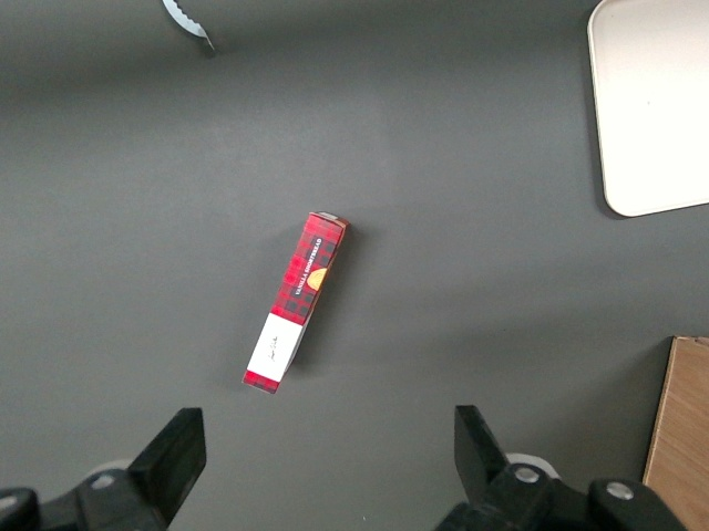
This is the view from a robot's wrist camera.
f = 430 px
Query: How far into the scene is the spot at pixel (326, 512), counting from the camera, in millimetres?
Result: About 625 mm.
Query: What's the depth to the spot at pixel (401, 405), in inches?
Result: About 23.4 in.
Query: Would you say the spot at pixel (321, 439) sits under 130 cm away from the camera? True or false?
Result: True.
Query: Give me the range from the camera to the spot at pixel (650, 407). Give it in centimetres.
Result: About 58.7 cm.
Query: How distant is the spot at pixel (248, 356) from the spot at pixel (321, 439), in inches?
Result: About 6.1 in.
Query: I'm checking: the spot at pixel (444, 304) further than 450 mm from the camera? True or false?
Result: True.
